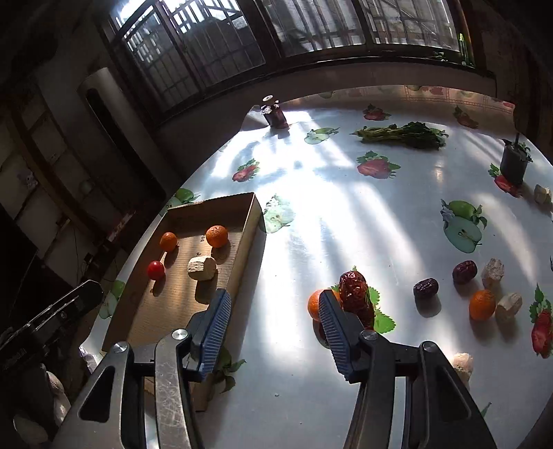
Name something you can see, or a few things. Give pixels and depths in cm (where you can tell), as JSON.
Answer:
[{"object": "small black pot", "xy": [514, 166]}, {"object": "large wrinkled red date", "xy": [356, 294], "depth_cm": 17.6}, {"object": "dark jar", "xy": [275, 116], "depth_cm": 55.3}]

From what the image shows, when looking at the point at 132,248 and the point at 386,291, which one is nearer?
the point at 386,291

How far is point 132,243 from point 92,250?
494mm

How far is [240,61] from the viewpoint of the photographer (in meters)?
1.151

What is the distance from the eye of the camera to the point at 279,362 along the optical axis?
181 mm

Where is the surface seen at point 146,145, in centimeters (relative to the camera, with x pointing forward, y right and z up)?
(152.5, -114.1, 83.3)

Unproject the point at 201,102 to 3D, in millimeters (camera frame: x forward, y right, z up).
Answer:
(1300, -546, 1034)

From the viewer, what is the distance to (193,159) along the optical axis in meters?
1.799

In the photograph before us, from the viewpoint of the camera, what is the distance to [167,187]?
179.4 cm

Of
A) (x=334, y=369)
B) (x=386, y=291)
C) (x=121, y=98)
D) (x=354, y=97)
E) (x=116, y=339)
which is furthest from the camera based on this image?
(x=121, y=98)

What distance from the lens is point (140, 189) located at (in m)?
1.691

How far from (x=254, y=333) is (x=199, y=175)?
1.342ft

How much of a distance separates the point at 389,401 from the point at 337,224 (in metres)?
0.238

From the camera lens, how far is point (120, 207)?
1.588m

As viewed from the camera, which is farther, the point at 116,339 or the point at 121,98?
the point at 121,98

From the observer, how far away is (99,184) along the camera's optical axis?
54.31 inches

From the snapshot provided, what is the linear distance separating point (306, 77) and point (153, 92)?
5.087 ft

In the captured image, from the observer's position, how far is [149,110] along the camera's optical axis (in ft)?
4.941
